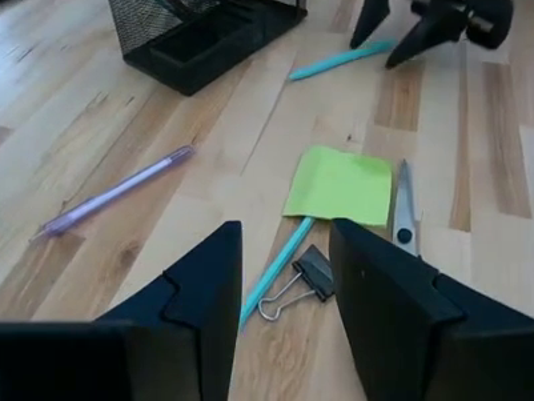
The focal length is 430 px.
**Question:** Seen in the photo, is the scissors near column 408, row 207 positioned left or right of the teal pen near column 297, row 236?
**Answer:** right

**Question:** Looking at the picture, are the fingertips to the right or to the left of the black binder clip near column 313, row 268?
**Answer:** left

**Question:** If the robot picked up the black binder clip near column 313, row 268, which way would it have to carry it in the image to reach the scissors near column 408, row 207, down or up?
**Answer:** up

